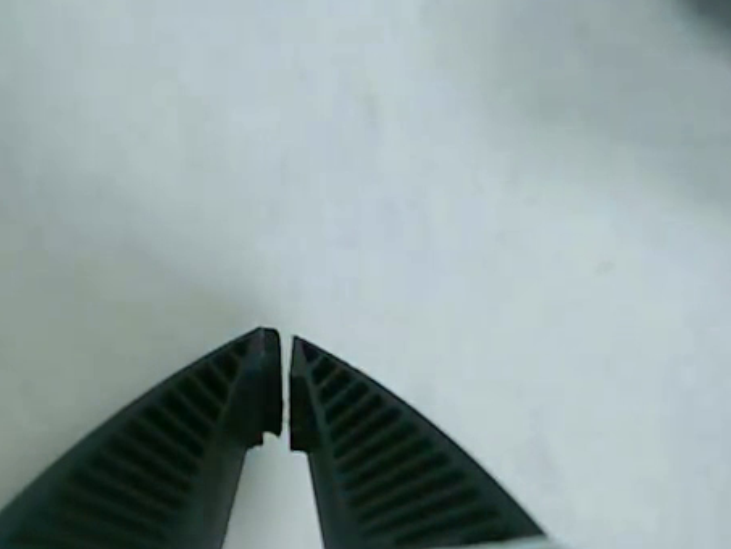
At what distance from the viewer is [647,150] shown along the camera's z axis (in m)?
0.148

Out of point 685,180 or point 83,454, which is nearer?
point 83,454

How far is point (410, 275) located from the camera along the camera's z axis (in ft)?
0.465

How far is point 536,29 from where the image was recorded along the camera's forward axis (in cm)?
14.8

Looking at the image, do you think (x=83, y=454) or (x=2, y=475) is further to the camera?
(x=2, y=475)

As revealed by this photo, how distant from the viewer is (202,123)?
0.459 ft

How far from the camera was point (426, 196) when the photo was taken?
0.143 m

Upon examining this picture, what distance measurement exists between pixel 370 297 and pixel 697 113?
76 mm

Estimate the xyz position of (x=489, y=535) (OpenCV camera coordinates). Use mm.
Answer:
(14, 30, 87)

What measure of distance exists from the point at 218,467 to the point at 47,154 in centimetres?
7.5

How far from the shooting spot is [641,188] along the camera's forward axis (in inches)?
5.81

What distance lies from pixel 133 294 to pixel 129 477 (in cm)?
5.1

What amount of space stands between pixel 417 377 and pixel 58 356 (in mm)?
67

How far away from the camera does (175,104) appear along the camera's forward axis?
140 millimetres

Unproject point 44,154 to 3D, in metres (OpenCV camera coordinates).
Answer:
(-0.062, -0.023, 0.136)

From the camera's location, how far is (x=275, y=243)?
0.140 m

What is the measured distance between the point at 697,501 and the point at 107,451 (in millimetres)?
110

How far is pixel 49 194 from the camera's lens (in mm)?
136

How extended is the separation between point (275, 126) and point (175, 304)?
40mm

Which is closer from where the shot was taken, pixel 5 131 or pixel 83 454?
pixel 83 454

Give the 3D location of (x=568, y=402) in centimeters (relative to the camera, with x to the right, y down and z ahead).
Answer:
(3.9, 2.4, 14.3)
